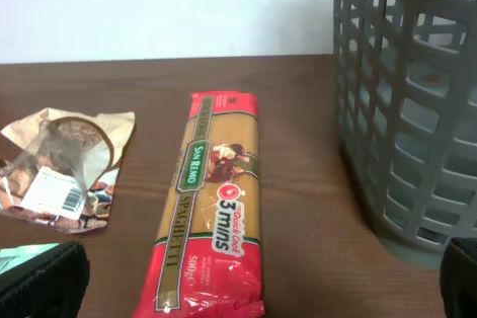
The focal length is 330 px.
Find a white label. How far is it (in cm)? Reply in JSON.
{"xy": [55, 195], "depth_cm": 30.7}
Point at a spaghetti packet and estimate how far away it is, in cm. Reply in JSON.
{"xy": [202, 291], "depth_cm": 22.2}
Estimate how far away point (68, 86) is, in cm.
54.8
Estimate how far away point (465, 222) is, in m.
0.216
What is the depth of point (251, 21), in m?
0.572
